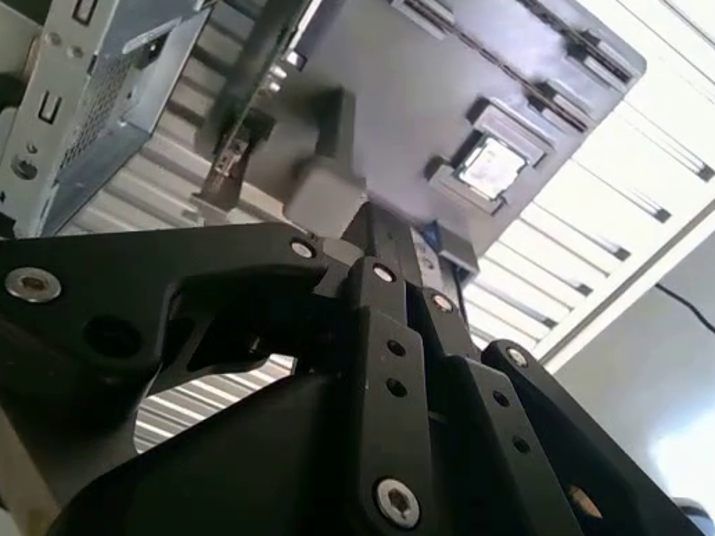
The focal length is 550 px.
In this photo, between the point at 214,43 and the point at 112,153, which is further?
the point at 214,43

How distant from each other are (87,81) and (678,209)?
38.6 cm

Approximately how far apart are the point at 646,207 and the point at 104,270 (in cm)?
39.9

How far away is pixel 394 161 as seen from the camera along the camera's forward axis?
0.363 meters

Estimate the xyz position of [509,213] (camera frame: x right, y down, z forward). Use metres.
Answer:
(0.106, -0.038, 0.383)

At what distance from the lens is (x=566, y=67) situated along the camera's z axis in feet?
1.072

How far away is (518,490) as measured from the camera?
0.235 feet

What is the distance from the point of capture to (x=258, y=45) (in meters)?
0.328

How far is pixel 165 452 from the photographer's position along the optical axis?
0.064 m

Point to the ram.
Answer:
(433, 247)

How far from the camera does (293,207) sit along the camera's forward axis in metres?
0.232

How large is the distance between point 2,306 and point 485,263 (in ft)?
1.244

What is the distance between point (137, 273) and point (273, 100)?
0.920 ft

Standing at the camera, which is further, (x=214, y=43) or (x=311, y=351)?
(x=214, y=43)

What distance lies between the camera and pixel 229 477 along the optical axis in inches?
2.55

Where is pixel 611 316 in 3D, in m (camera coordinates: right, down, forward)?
(0.205, 0.039, 0.441)

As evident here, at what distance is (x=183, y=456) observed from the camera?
6.4 centimetres

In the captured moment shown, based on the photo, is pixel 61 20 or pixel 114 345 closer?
pixel 114 345
